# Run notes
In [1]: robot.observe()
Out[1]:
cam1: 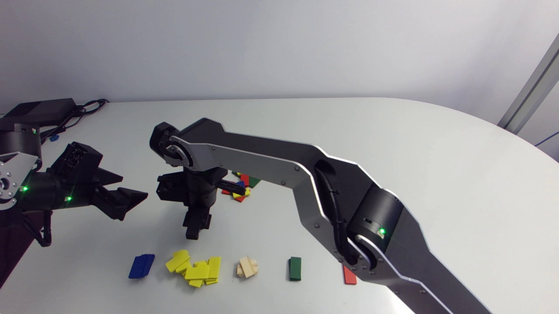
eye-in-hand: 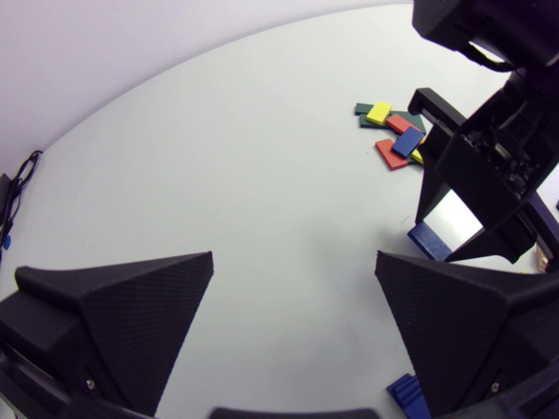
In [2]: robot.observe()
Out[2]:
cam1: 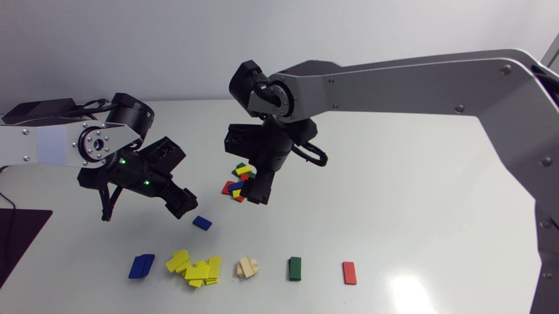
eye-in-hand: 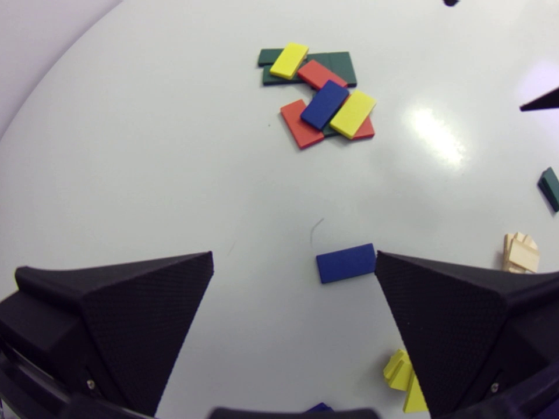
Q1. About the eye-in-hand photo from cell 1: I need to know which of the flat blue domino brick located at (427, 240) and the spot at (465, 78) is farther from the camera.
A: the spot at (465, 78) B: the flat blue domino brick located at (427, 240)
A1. A: the spot at (465, 78)

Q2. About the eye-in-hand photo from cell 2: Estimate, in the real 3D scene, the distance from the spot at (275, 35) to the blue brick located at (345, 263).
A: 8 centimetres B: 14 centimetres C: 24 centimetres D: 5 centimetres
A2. C: 24 centimetres

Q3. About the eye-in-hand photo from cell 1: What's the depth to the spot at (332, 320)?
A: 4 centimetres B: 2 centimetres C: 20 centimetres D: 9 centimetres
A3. C: 20 centimetres

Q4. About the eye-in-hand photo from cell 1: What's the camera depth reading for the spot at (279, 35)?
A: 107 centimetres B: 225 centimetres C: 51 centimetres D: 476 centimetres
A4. C: 51 centimetres

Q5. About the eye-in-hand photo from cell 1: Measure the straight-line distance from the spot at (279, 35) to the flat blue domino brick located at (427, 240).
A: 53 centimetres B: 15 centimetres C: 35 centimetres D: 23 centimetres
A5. A: 53 centimetres

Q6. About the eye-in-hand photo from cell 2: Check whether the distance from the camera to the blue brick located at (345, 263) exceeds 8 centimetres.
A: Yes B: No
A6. A: Yes

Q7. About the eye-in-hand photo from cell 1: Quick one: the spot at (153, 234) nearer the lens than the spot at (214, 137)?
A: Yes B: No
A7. A: Yes

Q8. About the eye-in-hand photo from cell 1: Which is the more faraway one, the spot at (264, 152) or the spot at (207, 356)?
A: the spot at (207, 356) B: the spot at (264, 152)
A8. B: the spot at (264, 152)

